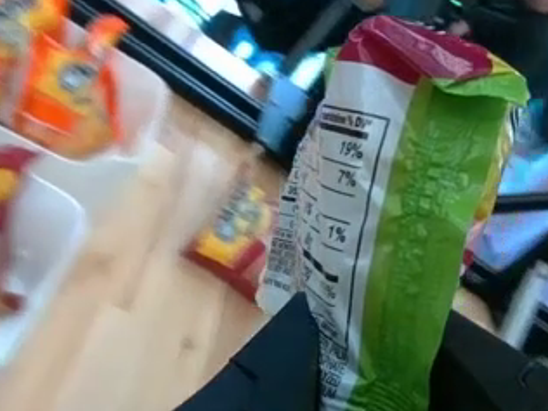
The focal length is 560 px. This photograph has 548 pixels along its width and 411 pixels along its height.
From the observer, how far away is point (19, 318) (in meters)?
0.363

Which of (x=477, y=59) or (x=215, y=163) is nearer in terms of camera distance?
(x=477, y=59)

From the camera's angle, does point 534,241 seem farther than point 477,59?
Yes

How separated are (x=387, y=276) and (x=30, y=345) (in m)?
0.350

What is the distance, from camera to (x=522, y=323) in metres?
0.760

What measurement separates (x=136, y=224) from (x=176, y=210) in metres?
0.054

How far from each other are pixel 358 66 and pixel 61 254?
303 millimetres

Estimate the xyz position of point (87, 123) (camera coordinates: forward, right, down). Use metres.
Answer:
(0.439, -0.141, -0.062)

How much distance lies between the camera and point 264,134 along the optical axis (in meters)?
0.715

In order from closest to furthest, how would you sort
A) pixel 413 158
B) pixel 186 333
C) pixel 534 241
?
pixel 413 158
pixel 186 333
pixel 534 241

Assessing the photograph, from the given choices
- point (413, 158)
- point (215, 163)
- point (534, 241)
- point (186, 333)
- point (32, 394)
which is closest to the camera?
point (413, 158)

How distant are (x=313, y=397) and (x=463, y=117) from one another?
0.046 m

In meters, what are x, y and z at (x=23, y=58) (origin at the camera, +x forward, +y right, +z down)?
(0.409, -0.175, -0.103)

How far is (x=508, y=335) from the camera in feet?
2.475

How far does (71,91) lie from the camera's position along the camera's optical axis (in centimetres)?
41.1

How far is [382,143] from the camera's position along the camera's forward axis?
3.21 inches

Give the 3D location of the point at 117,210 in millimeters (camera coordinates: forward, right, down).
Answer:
(502, -136, 5)

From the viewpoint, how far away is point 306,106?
0.749 metres

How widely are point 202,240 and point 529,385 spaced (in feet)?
1.454

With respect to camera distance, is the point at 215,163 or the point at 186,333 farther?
the point at 215,163

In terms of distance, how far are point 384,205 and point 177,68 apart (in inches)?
26.00

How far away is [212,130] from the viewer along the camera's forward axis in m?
0.693

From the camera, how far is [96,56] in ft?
1.441
